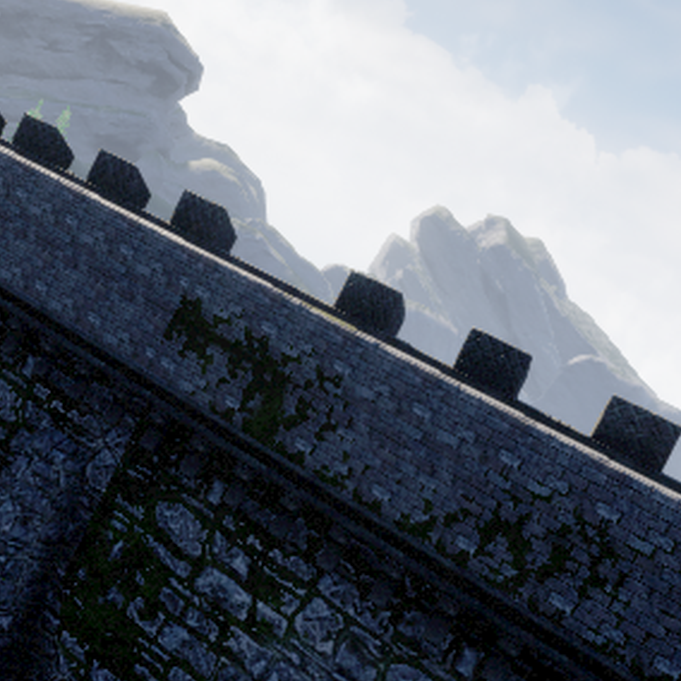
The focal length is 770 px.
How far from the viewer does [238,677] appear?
45.7 feet

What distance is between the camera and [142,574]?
14574 mm

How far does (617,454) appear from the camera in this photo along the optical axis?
51.6 feet

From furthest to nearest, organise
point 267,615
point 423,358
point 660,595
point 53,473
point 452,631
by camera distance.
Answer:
point 423,358, point 53,473, point 267,615, point 452,631, point 660,595

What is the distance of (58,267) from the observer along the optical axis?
1501 cm

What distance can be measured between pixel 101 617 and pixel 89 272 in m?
6.64

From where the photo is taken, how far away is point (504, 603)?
481 inches

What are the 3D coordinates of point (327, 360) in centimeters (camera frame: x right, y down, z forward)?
(-29, 30, 1328)

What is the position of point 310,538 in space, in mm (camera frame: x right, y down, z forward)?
(-604, 3364, 13703)

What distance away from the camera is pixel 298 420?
13.4 metres

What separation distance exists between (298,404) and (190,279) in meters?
3.14

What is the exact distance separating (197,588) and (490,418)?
6.20 metres

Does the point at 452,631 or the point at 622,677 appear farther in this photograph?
the point at 452,631

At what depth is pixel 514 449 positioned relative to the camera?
12354 mm

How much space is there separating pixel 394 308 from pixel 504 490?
6.01 m

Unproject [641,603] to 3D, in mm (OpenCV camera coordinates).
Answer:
(4138, 3619, 11773)

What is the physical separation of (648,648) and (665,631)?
13.1 inches

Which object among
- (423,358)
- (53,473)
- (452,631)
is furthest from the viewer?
(423,358)

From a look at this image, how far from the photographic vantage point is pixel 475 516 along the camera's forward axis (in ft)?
40.9

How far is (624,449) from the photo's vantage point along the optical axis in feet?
52.4

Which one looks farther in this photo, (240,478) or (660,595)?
(240,478)

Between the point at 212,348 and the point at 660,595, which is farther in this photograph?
the point at 212,348

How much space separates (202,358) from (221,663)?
537cm
